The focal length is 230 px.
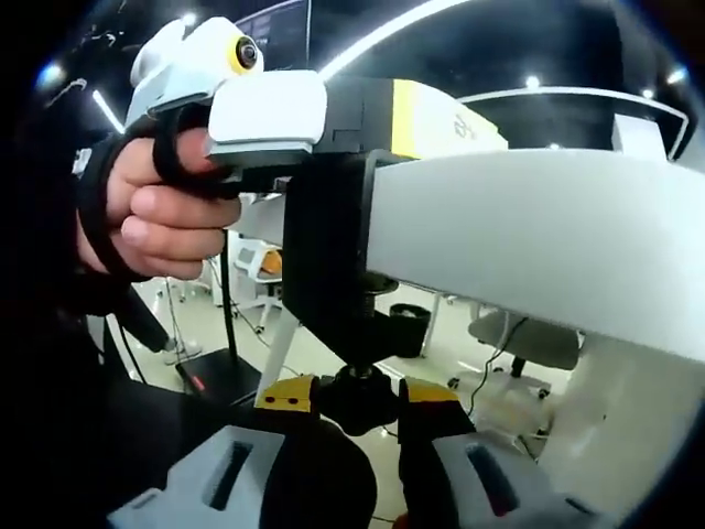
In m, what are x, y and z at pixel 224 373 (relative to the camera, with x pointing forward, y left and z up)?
(0.863, 0.650, -0.507)

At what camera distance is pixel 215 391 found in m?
0.724

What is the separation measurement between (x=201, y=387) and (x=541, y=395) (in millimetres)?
1650

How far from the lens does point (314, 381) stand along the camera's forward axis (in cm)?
9.5

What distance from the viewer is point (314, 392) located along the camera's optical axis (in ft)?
0.287

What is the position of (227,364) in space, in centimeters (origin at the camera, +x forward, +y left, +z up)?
(93.5, 67.0, -49.2)

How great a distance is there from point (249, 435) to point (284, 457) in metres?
0.014

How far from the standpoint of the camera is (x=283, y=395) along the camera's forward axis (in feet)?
0.262

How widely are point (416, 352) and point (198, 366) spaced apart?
1268 mm

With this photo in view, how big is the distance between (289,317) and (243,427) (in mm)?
650

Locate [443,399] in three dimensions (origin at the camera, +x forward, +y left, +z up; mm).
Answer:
(77, -32, -53)

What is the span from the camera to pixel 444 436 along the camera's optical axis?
55mm

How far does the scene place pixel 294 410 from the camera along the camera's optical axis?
0.233 feet

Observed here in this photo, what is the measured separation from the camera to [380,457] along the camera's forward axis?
2.002ft

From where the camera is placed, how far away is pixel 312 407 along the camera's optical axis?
0.077 m

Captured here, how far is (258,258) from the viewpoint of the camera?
146.2 cm
